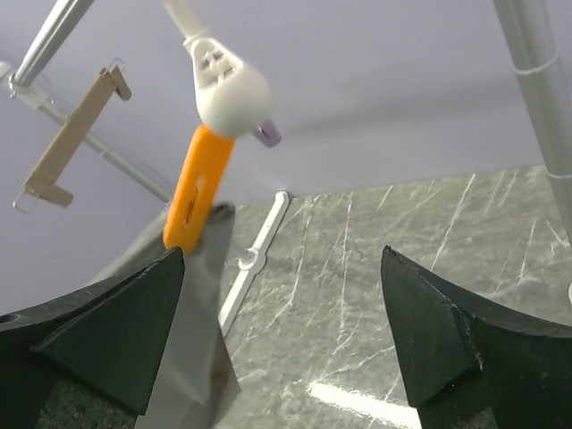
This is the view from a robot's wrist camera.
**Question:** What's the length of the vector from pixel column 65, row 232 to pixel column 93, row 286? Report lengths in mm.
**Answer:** 877 mm

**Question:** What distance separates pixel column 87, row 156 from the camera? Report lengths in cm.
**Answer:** 88.5 cm

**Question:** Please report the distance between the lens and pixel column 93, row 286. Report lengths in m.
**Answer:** 0.100 m

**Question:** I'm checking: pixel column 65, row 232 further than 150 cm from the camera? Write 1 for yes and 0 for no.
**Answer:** 0

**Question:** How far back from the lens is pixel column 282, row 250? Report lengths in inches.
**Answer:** 30.5 in

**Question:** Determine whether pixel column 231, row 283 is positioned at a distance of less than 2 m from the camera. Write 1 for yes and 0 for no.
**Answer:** 1

